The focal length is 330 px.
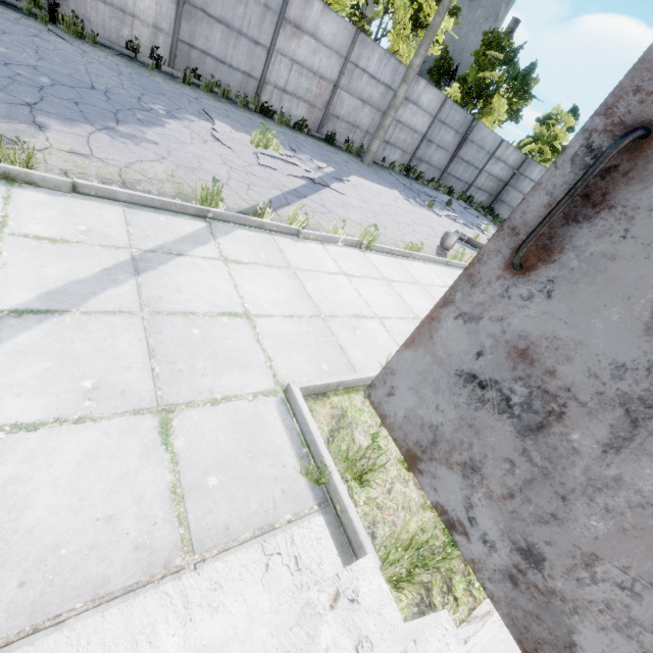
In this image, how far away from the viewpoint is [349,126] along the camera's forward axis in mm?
14414

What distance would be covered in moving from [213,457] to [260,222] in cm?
378

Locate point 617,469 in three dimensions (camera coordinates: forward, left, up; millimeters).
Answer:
(859, -766, -377)

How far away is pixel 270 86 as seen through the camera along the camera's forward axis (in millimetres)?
12000

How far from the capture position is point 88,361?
2.38 m

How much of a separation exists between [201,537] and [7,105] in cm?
619

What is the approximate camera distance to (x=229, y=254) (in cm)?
423

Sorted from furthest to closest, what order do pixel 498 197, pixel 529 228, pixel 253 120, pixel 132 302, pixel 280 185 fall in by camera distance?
pixel 498 197 > pixel 253 120 > pixel 280 185 > pixel 132 302 > pixel 529 228

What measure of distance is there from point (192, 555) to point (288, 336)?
6.98 feet

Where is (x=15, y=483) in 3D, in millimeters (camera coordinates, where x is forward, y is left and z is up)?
(1725, 1641, -827)

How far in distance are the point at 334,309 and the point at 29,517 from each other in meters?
3.39

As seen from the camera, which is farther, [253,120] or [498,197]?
[498,197]

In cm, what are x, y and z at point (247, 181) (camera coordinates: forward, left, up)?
(644, 156, 287)

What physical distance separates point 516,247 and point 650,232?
309 millimetres

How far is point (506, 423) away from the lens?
108 cm

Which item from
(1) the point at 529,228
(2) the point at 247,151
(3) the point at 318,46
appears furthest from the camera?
(3) the point at 318,46

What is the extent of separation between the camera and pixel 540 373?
100 cm

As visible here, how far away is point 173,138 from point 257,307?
4.89 meters

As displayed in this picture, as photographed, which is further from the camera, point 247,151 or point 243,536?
point 247,151

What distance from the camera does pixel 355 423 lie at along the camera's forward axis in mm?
3074

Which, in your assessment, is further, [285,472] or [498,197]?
[498,197]

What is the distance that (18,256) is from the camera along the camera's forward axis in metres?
2.77

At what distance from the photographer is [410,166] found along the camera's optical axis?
17562 mm
